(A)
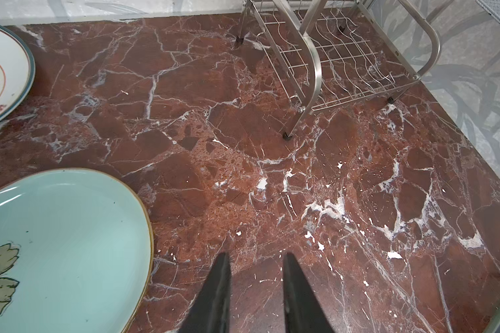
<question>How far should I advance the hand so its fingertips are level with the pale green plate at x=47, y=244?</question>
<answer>0.105m.</answer>
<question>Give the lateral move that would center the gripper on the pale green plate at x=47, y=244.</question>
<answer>0.232m to the left.</answer>
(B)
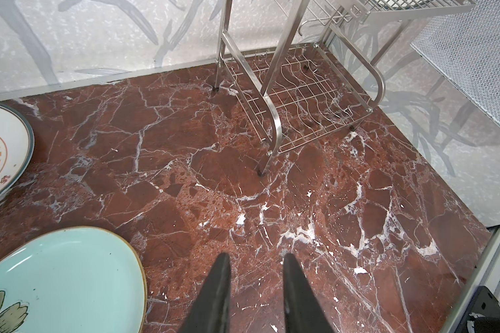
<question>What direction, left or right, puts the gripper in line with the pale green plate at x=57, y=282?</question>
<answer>Left.</answer>
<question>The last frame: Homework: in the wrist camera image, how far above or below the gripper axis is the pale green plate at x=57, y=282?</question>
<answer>0.196m down.</answer>
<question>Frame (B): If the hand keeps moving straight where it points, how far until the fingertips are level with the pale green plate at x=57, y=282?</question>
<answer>0.116m.</answer>
